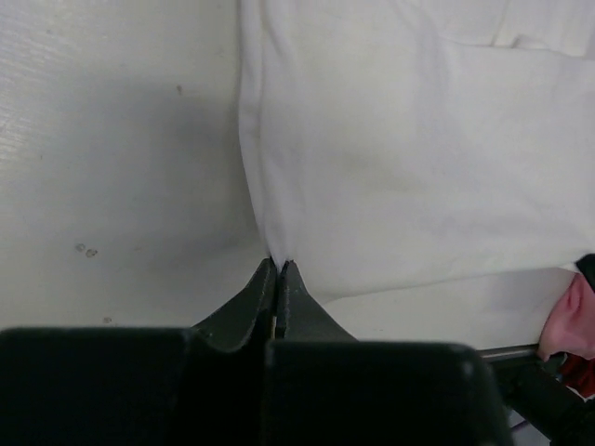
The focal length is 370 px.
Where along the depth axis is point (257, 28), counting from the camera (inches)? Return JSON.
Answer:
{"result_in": 6.3}
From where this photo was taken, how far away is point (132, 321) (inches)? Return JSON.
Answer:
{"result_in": 7.5}
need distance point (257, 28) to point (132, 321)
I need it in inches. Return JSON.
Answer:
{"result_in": 6.2}
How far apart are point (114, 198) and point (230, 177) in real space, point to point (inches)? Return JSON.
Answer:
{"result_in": 2.1}
